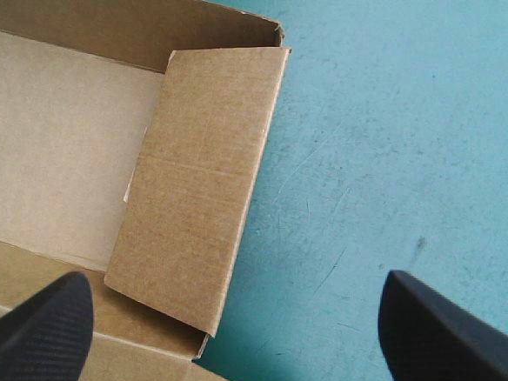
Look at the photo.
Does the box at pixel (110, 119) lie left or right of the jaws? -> left
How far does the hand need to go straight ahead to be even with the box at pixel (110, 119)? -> 26.5 centimetres
